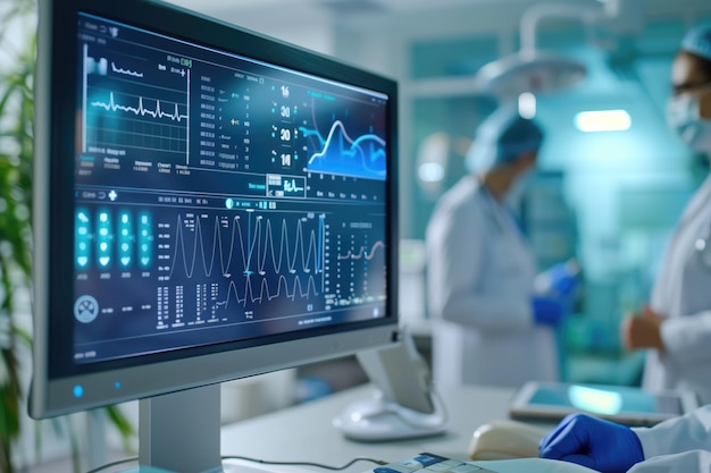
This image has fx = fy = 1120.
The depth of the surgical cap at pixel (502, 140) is 3.66 metres.
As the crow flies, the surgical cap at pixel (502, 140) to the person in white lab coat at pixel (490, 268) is 0.43 metres.
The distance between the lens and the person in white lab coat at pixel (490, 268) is 3.56 metres.
